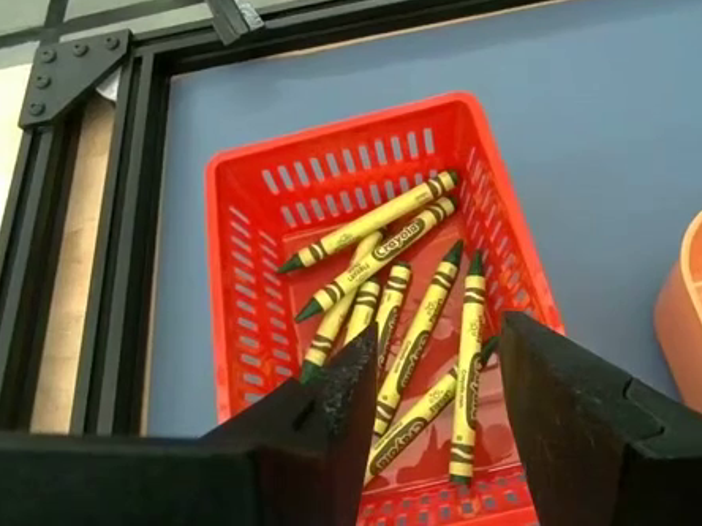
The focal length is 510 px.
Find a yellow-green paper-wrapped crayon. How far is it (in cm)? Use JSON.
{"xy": [467, 386], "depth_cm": 20.3}
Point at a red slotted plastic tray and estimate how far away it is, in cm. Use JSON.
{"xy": [299, 180], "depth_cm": 22.7}
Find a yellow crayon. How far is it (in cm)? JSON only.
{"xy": [432, 304], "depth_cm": 22.1}
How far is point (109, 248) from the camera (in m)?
0.251
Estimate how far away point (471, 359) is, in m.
0.205
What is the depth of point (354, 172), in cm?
22.9
